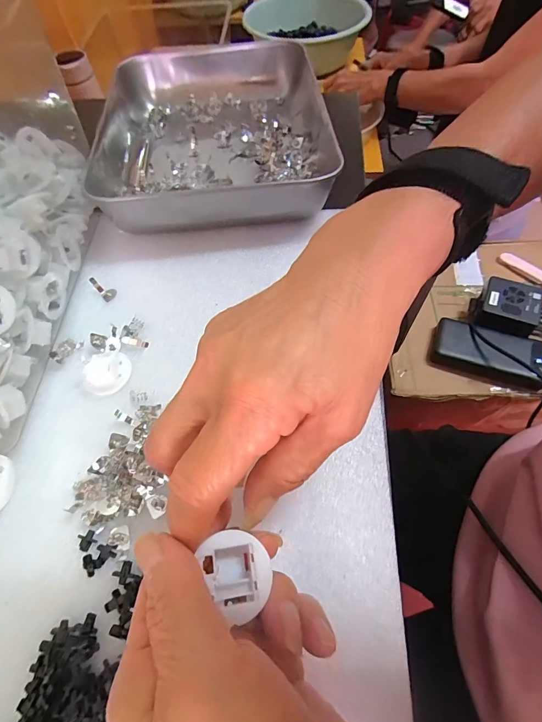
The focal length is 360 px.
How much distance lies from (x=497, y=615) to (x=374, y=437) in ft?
0.526

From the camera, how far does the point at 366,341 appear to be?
135 mm

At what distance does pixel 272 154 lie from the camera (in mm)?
352

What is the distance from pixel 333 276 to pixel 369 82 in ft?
2.692

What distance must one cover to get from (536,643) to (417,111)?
876 mm

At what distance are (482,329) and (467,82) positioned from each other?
441mm

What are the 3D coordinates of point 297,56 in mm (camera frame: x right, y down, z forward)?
(28, -323, 386)

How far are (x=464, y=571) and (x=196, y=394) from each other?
275 millimetres

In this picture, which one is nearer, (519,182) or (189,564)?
(189,564)

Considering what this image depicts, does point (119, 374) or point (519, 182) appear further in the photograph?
point (119, 374)

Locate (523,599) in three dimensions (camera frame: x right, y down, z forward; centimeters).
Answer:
(16.9, 16.0, 23.7)

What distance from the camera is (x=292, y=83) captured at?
1.367 feet

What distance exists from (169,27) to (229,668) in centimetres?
169.1

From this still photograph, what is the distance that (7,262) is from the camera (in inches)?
8.65

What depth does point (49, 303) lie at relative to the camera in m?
0.250

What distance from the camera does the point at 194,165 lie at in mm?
353

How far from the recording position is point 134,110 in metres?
0.397

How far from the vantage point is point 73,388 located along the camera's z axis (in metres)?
0.242

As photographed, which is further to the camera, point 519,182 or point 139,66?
point 139,66

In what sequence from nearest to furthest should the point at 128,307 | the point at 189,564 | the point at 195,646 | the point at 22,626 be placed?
the point at 195,646 < the point at 189,564 < the point at 22,626 < the point at 128,307

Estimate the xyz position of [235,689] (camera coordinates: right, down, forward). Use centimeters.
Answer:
(-1.0, 9.1, 9.8)

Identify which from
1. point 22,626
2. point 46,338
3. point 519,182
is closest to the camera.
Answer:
point 519,182

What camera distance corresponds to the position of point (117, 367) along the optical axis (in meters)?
0.243
